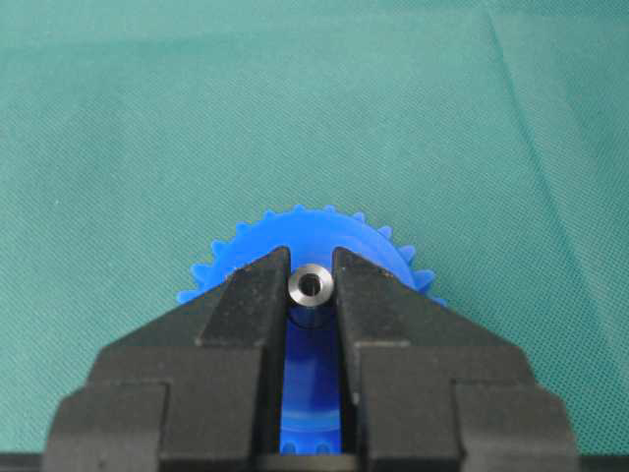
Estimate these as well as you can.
Tell me how far into the scene the spot at pixel x=537, y=238 sits, measured from the camera. -> 0.228 m
Between the gear near x=314, y=231 and the shaft near x=313, y=285, which is nearer the lens? -> The shaft
Tell me the distance from the viewpoint to the spot at pixel x=390, y=26. -> 0.276 m
The spot at pixel x=628, y=160 is how far from the camera? -> 0.243 m
Where along the depth axis is the spot at pixel x=490, y=64, counting from the camera? -> 0.266 m
